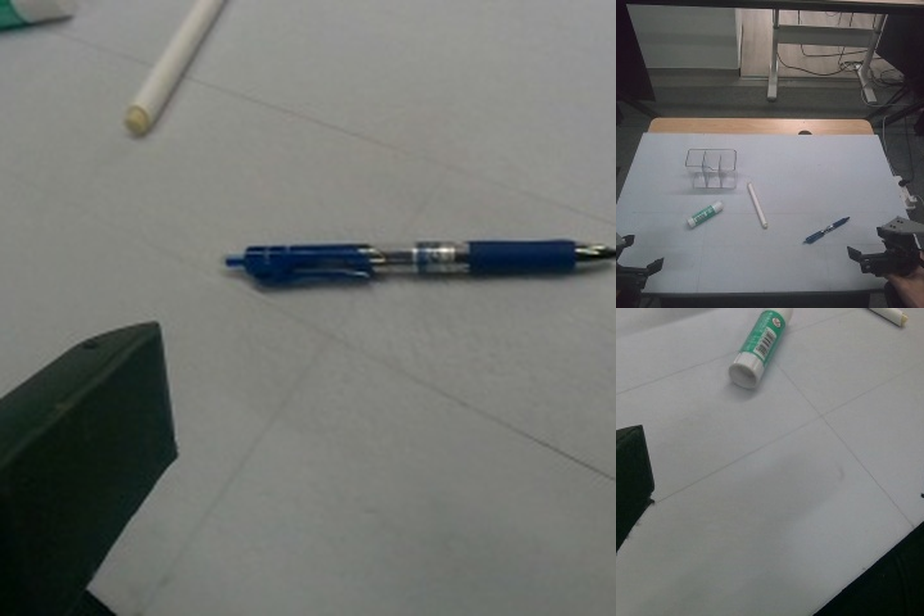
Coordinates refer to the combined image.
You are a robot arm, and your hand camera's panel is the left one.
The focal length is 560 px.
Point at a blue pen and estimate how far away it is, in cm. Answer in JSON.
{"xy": [424, 260], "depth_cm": 21.1}
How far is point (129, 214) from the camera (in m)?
0.25
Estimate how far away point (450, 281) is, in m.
0.21
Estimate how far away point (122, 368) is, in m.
0.08
